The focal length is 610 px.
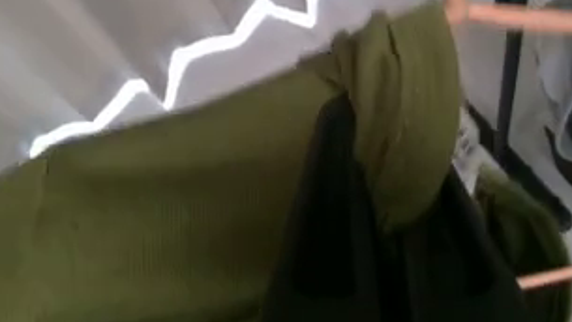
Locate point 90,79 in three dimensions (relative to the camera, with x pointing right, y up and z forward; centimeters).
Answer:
(-46.0, 19.7, 146.3)

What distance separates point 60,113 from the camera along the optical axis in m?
1.498

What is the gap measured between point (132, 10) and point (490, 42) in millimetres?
819

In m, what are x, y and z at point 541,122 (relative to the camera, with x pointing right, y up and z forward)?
(0.544, 0.082, 1.247)

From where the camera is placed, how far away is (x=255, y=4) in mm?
1537

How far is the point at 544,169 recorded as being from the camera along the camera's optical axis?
1.224m

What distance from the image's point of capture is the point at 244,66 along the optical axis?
152.3 centimetres

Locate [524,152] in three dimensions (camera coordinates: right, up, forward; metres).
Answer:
(0.504, 0.018, 1.244)

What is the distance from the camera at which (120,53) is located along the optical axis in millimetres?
1424

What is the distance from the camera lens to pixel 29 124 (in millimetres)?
1486

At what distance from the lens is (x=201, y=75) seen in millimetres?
1546

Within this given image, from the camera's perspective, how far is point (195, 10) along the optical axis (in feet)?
4.741

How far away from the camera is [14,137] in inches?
58.68
